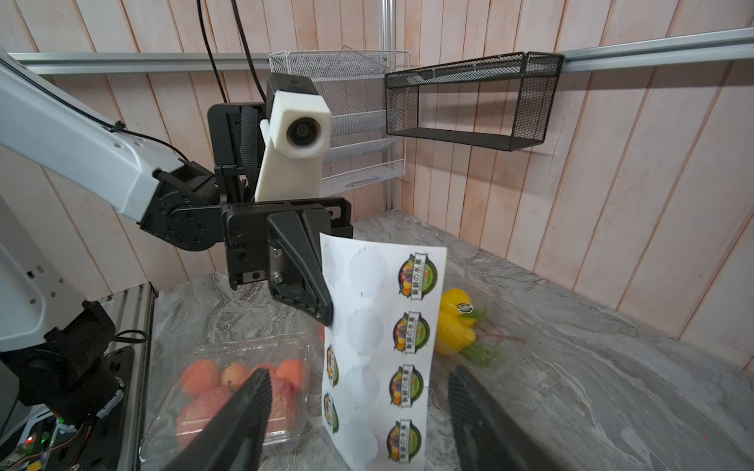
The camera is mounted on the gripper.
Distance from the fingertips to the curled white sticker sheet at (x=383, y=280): 1.8 inches.
